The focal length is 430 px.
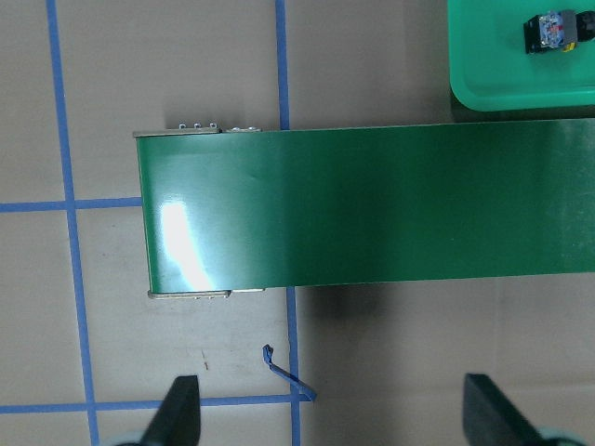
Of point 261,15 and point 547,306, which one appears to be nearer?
point 261,15

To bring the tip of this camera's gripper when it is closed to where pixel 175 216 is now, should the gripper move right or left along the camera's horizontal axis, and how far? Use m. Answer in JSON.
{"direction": "left", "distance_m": 0.130}

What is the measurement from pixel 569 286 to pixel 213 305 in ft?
1.341

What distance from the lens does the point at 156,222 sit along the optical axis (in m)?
0.404

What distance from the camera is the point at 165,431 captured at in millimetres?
111

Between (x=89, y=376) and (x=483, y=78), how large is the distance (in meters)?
0.555

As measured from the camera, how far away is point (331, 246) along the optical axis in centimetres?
40.9

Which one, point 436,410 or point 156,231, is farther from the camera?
point 436,410

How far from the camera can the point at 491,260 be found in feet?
1.356

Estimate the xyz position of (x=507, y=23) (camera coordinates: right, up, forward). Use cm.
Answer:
(21.8, 21.1, 45.4)

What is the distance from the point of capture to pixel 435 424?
51.3 cm

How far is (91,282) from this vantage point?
1.588ft

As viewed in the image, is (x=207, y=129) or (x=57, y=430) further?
(x=57, y=430)

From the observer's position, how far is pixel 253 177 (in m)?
0.400

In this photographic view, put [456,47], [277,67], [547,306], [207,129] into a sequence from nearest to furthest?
1. [207,129]
2. [456,47]
3. [277,67]
4. [547,306]

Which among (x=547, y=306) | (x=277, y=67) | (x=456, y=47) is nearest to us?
(x=456, y=47)

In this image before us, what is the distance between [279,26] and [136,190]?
0.235 m

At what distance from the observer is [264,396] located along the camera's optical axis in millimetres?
503

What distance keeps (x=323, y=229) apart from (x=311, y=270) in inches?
1.64

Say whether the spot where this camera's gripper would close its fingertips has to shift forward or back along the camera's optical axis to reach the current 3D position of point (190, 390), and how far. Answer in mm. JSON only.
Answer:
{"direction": "back", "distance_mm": 28}

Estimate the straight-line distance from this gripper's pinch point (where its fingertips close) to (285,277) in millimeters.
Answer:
252

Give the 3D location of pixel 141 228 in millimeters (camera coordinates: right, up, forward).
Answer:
(-177, -6, 477)

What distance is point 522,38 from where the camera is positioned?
45.6 centimetres

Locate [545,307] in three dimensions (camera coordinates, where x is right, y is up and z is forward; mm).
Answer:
(282, -98, 496)

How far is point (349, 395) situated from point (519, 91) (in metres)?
0.391

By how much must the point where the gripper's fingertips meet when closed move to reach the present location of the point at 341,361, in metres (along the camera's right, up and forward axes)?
(0.035, -0.104, 0.340)

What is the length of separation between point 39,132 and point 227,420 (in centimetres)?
38.7
